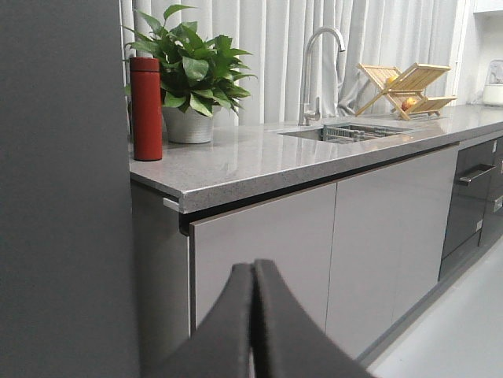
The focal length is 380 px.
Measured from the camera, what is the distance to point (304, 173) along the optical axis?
951 mm

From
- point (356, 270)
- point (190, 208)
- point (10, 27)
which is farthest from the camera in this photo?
point (356, 270)

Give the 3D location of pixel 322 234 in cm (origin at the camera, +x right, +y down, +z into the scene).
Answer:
(18.6, 14.8, 105.2)

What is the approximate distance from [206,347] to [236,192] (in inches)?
28.80

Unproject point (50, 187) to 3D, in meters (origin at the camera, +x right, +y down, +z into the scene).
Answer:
(-0.299, 0.010, 0.569)

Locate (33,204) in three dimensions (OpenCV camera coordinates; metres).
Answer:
(-0.316, 0.034, 0.554)

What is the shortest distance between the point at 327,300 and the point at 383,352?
2.097 feet

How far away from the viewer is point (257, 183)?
84.3 cm

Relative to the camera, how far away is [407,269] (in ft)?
5.11

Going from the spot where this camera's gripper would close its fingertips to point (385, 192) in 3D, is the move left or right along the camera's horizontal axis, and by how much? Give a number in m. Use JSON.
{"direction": "right", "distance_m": 0.434}

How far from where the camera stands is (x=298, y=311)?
0.279ft

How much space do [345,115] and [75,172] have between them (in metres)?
1.81

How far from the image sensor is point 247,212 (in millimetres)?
826

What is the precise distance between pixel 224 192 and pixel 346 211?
0.48 meters

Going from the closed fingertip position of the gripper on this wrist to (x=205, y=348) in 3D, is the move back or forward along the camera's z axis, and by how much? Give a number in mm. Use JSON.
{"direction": "back", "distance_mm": 46}

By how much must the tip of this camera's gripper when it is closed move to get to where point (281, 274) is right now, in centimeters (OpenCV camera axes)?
(6.7, 20.0, 83.8)

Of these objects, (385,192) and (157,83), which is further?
(385,192)

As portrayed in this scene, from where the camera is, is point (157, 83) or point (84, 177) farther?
point (157, 83)

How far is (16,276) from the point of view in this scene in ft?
1.82

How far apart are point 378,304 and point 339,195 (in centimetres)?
58.6

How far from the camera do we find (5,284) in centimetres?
54.5

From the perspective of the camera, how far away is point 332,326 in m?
1.19

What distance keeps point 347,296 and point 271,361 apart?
1244 millimetres

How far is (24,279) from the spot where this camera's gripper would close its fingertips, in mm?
568

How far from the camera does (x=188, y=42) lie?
3.880ft

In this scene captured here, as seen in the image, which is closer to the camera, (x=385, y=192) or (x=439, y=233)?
(x=385, y=192)

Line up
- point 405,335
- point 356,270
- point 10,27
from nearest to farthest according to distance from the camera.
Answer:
1. point 10,27
2. point 356,270
3. point 405,335
